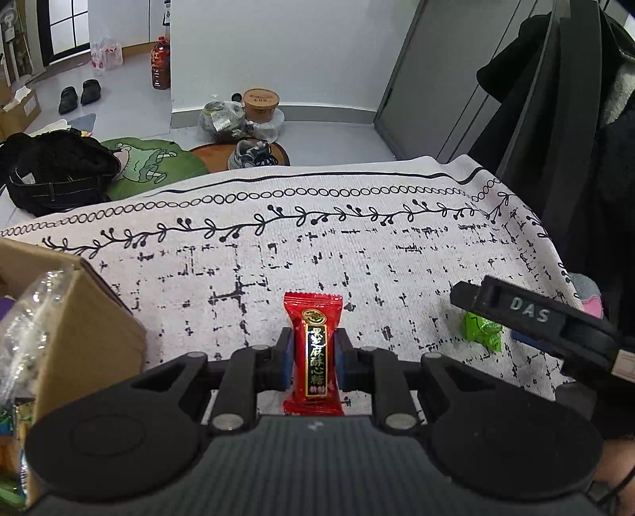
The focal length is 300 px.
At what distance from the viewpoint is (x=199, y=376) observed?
82mm

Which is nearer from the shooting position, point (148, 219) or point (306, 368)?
point (306, 368)

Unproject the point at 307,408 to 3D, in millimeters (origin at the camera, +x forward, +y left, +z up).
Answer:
(124, 3, -66)

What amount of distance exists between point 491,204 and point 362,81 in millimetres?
1052

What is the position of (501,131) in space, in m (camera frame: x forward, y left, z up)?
(0.386, -0.313, 0.224)

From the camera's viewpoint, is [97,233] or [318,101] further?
[318,101]

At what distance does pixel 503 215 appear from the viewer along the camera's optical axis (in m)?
0.290

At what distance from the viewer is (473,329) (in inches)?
7.55

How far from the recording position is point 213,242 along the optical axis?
220mm

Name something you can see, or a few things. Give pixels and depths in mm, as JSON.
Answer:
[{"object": "cardboard box", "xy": [79, 318], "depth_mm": 95}, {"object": "green candy", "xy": [482, 332], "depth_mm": 196}, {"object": "patterned cloth", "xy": [278, 254], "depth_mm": 228}, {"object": "red candy", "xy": [314, 353], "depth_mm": 133}]

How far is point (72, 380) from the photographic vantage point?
0.086 meters

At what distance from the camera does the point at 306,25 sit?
0.820m

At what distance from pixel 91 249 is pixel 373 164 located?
304 millimetres

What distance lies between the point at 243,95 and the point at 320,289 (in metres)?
0.984

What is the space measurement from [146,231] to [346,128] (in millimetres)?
1197

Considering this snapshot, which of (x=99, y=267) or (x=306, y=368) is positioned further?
(x=99, y=267)

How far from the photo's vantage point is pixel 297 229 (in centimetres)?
23.7

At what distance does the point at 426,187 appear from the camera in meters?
0.296
